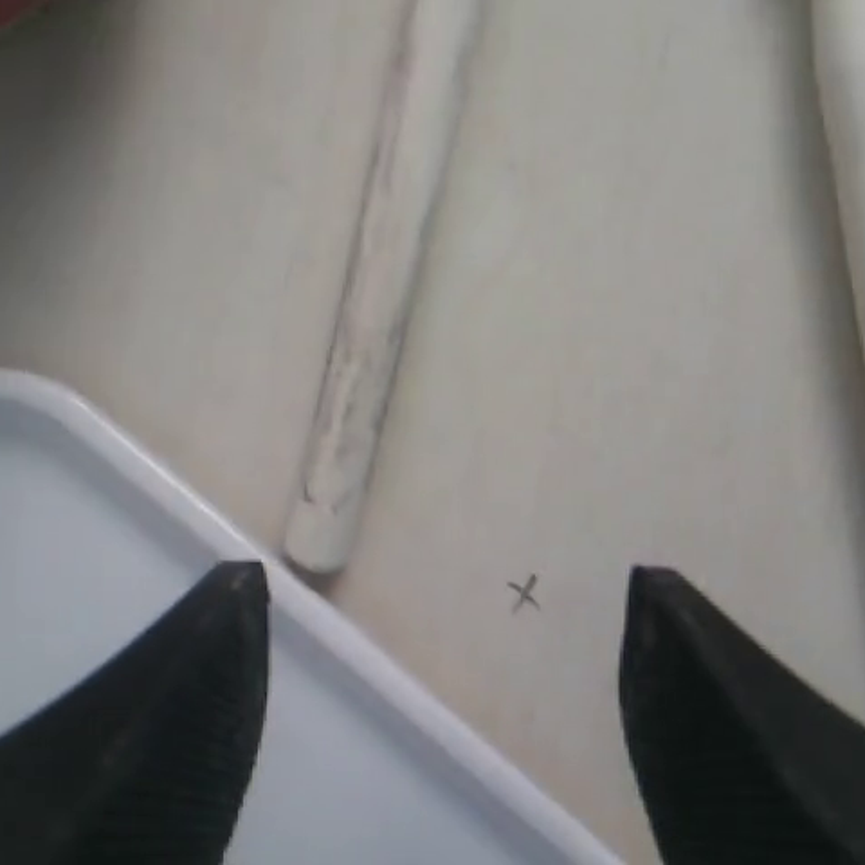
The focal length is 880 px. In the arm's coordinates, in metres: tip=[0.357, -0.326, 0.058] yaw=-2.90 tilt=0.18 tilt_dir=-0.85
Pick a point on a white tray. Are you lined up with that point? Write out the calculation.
White tray: at (35, 539)
Where the gripper would land: (482, 468)
Error right in the picture ~ -0.103 m
Error up in the picture ~ -0.020 m
Picture right, in the arm's axes = (cos(yaw), sin(yaw)) = (cos(-2.90), sin(-2.90)) = (-0.971, -0.239)
Picture up, in the arm's axes = (-sin(yaw), cos(yaw)) = (0.239, -0.971)
Move = error right * picture right + error up * picture up = -0.103 * (-0.971, -0.239) + (-0.020) * (0.239, -0.971) = (0.095, 0.044) m
New position = tip + move = (0.357, -0.326) + (0.095, 0.044) = (0.452, -0.282) m
Distance to move = sqrt(0.095**2 + 0.044**2) = 0.105 m
Lined up (within 0.02 m)? 0.105 >= 0.02, so no
